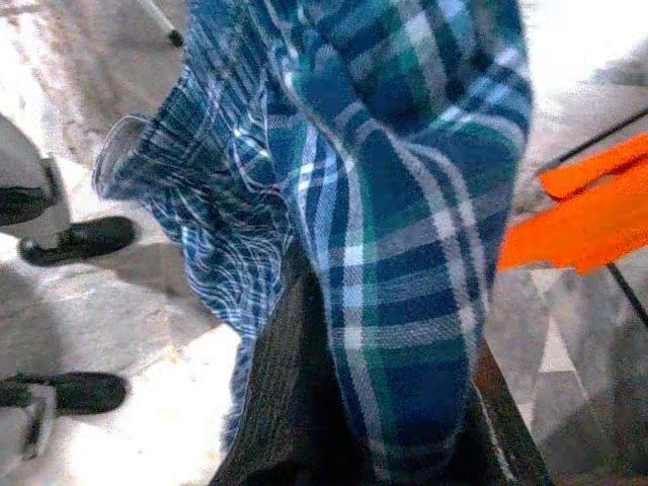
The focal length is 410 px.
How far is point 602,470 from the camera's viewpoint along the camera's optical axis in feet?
2.924

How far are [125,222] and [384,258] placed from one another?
0.800 metres

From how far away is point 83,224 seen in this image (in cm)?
74.6

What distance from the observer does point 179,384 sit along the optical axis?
28.21 inches

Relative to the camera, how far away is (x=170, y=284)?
2.482ft

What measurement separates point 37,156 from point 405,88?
496mm

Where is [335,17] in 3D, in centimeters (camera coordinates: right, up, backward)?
(0.2, 3.6, -6.7)

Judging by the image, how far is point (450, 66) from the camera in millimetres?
64

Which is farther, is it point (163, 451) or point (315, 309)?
point (163, 451)

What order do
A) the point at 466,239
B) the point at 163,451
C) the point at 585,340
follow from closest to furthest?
the point at 466,239 → the point at 163,451 → the point at 585,340

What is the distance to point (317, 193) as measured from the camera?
0.221 feet

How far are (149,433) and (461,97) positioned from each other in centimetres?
77.9

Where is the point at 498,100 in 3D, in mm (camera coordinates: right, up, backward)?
(27, 21, -64)

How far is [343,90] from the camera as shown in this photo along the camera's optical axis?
6.5 centimetres

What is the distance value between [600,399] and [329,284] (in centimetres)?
113.3

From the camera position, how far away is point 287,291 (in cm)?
7.3

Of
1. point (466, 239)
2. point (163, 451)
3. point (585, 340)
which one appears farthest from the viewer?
point (585, 340)

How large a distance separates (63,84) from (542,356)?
1166 mm

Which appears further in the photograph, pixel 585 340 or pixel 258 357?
pixel 585 340

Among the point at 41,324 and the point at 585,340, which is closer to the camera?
the point at 41,324

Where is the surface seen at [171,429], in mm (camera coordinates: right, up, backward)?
(-258, -327, -695)

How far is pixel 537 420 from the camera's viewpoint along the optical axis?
889 millimetres

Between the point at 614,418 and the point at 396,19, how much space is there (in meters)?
1.166
